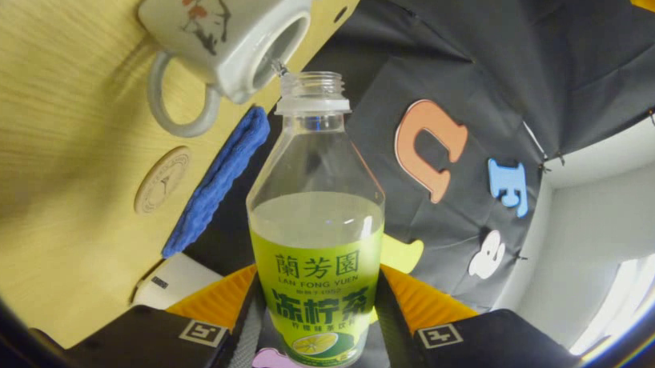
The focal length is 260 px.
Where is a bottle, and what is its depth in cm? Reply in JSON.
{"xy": [317, 192], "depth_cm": 9.9}
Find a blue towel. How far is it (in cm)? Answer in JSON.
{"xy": [246, 140], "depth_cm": 45.6}
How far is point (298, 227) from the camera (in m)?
0.093
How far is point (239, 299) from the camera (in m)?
0.093
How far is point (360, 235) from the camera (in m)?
0.096
